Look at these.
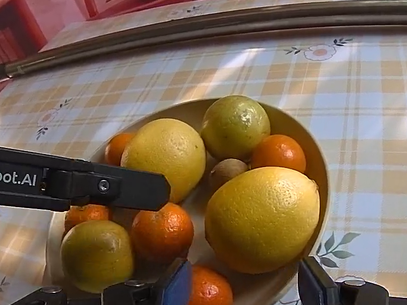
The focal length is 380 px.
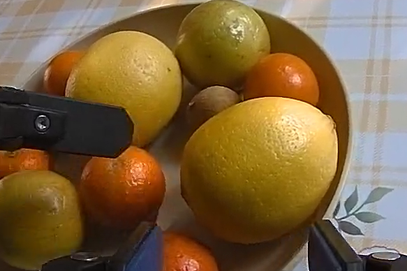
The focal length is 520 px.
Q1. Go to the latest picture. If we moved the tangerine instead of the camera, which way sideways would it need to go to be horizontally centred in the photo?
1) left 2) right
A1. 1)

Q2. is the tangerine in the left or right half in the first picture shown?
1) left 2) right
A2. 2)

